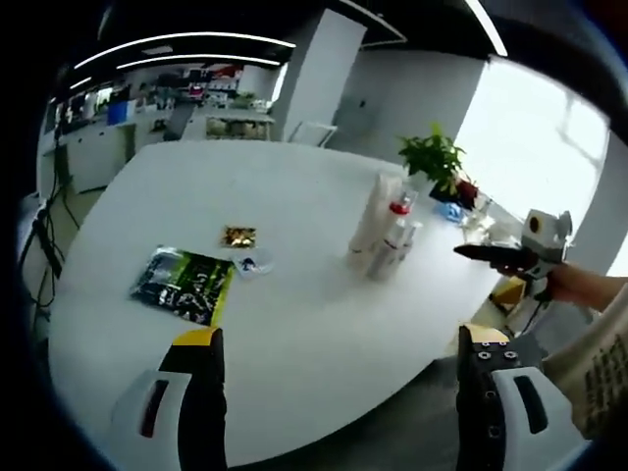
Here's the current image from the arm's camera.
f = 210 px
What distance separates the potted plant seen at [432, 159] from the camera?
1. 9.7 ft 2. 5.3 ft 3. 2.9 ft
Answer:
3
What distance separates point [285, 137] from the camera?
1. 39.3 ft 2. 18.0 ft 3. 8.2 ft
Answer:
3
What distance separates point [458, 121] from the camera?
1. 10.7 ft 2. 5.9 ft 3. 3.3 ft
Answer:
2
What distance separates point [215, 80] from the camera?
1. 10.3 ft 2. 19.1 ft 3. 35.2 ft
Answer:
1
What distance separates point [275, 214] from the camera?
1. 2.1 ft 2. 3.0 ft 3. 1.5 ft
Answer:
3
What distance separates point [241, 282] from the camera?
1. 2.0 ft 2. 0.9 ft 3. 4.2 ft 4. 0.4 ft
Answer:
2
In terms of distance from the camera, does point [313, 206] exceed point [500, 203]?
1. Yes 2. No
Answer:
2
In the actual world, point [215, 80] is how far from the potted plant seen at [432, 159]?
1. 8.8 ft 2. 17.1 ft
Answer:
2
